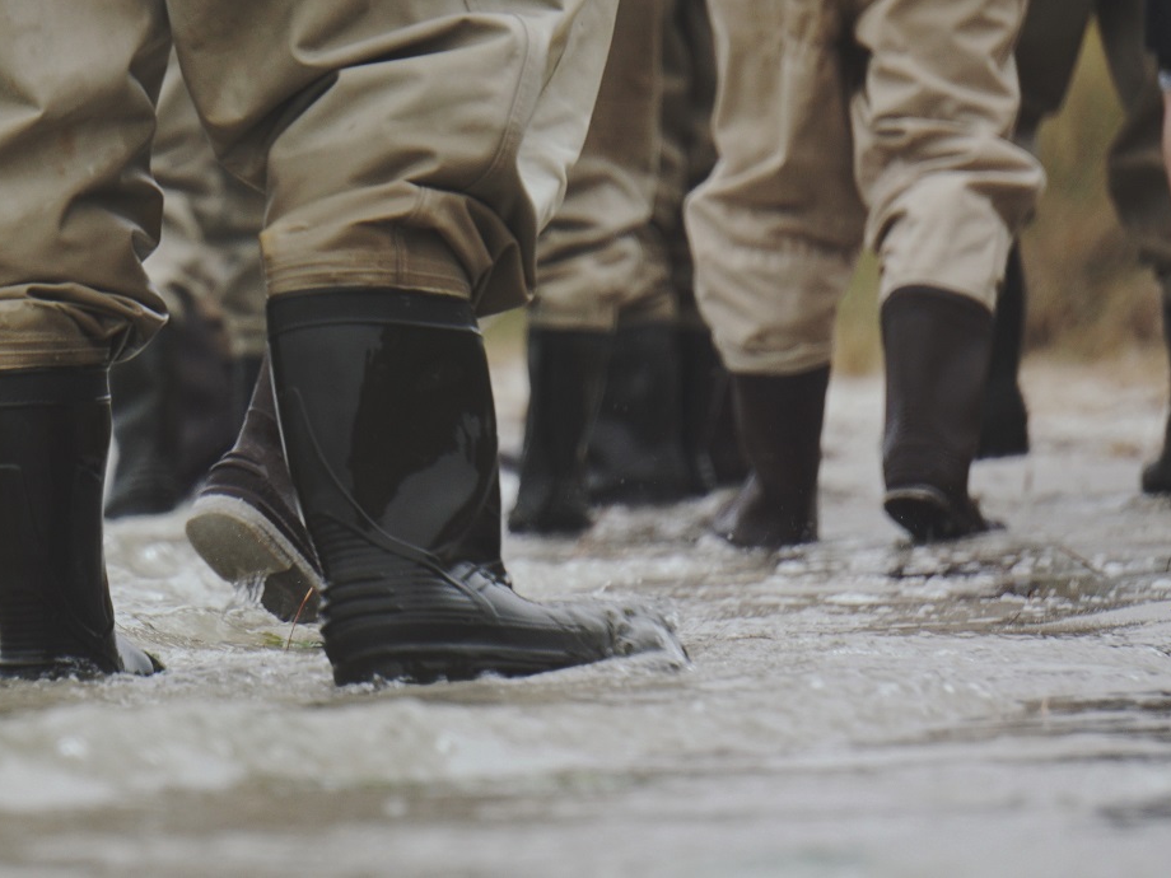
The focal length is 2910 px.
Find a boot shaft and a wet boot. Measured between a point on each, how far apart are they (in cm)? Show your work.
Boot shaft: at (41, 512), depth ≈ 240.9 cm
Wet boot: at (415, 495), depth ≈ 234.9 cm
Gap across the image ≈ 31.2 cm
Depth gap = 240.9 - 234.9 = 6.0 cm
Total distance = √(gap across the image² + depth gap²) = √(31.2² + 6.0²) = 31.8 cm
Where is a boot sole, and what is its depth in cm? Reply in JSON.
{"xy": [243, 542], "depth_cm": 269.9}
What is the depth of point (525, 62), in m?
2.359
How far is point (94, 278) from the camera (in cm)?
239.7
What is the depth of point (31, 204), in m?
2.358
